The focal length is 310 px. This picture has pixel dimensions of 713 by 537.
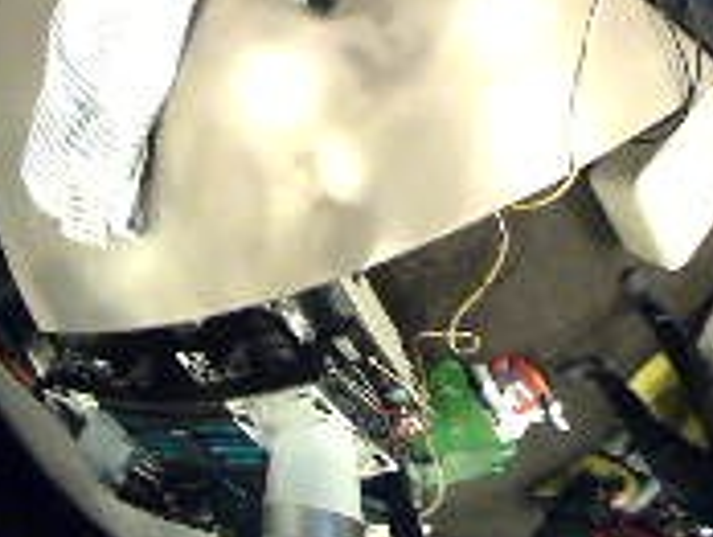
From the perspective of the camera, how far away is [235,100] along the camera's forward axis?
0.297 metres

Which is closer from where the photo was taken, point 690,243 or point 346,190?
point 346,190

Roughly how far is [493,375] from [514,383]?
0.093 metres

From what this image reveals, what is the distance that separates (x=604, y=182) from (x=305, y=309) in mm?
983

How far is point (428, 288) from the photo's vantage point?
46.30 inches

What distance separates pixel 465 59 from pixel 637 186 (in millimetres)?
802

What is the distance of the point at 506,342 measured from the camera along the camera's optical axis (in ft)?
4.272

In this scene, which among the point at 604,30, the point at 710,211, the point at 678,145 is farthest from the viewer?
the point at 710,211

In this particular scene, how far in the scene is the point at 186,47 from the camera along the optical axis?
27.7 centimetres

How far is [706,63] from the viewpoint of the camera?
0.215m

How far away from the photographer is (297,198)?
0.336 meters

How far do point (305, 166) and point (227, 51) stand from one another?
0.488 feet

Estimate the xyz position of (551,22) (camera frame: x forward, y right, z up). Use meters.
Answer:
(0.226, 0.218, 0.267)

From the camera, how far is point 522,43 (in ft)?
0.795

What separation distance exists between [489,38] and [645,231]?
0.992 metres

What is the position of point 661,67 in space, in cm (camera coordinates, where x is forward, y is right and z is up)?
(23.1, 43.3, 23.8)

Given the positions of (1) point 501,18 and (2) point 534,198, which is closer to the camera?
(1) point 501,18

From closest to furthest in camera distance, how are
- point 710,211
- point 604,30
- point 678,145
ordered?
point 604,30
point 678,145
point 710,211

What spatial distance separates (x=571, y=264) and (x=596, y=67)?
1089 millimetres

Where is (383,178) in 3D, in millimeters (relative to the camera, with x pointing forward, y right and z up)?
(320, 26, 91)

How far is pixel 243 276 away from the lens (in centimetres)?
37.9

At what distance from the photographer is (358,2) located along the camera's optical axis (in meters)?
0.241

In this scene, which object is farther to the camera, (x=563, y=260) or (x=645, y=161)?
(x=563, y=260)
